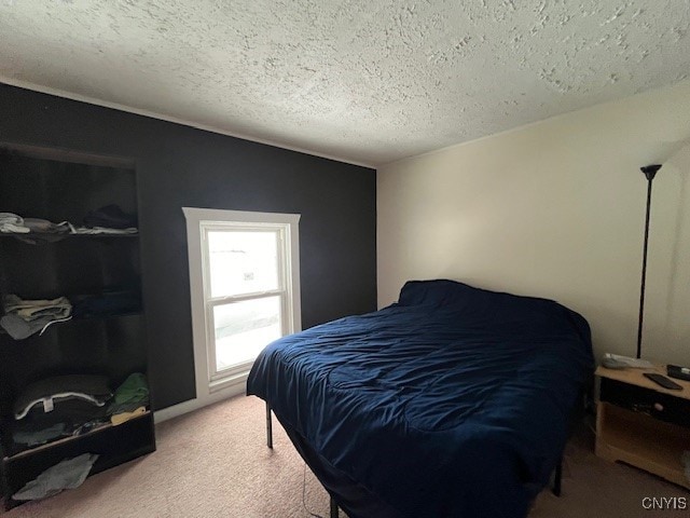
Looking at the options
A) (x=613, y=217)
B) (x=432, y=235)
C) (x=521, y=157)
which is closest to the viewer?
(x=613, y=217)

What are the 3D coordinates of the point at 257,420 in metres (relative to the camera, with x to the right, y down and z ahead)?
(-0.69, 1.26, 2.23)

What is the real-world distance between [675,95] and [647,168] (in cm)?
52

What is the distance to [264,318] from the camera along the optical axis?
2957 millimetres

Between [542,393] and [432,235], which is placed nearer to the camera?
[542,393]

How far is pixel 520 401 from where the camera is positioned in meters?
1.21

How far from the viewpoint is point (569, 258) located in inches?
91.0

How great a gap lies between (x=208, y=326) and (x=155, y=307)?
46 cm

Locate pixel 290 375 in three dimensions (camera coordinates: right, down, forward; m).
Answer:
(-0.31, 0.66, 1.61)

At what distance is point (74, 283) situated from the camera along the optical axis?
184 centimetres

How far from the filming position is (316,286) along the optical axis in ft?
10.5

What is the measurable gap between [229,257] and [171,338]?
81 cm

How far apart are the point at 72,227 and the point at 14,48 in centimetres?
89

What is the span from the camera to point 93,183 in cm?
188

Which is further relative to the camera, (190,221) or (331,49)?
(190,221)

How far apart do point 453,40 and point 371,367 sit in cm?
170

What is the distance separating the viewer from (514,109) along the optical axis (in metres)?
2.17

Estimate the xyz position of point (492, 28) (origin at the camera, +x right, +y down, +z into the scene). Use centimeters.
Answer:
(68, -106, 131)

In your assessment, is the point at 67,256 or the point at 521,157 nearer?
the point at 67,256

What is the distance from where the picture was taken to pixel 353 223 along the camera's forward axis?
352 cm

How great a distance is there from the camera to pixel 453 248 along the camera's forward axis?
3.06 meters

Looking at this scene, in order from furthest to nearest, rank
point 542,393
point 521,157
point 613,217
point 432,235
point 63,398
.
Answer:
point 432,235 → point 521,157 → point 613,217 → point 63,398 → point 542,393

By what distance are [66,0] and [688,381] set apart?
3500 mm
